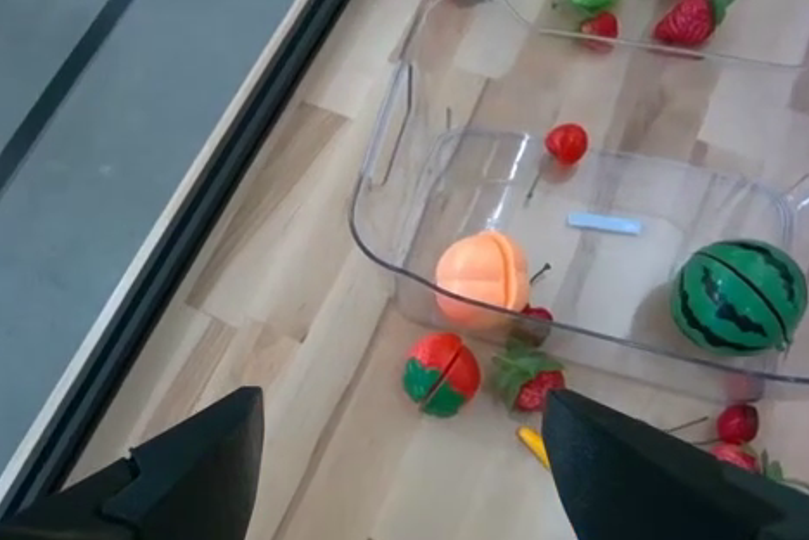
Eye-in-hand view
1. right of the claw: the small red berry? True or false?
True.
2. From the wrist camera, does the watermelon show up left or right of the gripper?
From the hand's current position, the watermelon is to the right.
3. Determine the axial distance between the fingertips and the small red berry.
In the pointing direction, the distance still to close between the jaws and the small red berry is 27.5cm.
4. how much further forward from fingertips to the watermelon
The along-axis distance from the fingertips to the watermelon works out to 17.1cm.
